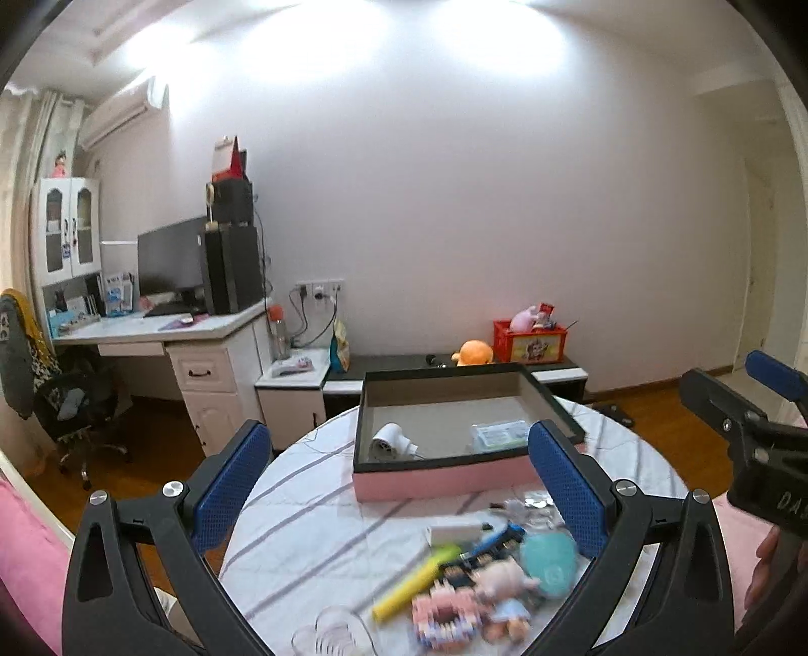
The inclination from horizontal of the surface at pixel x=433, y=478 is 86 deg.
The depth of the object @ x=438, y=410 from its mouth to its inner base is 5.1 cm.
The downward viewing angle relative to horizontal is 18 deg.
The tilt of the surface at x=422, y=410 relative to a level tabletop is 3 deg.
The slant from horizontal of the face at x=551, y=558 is 5 deg.
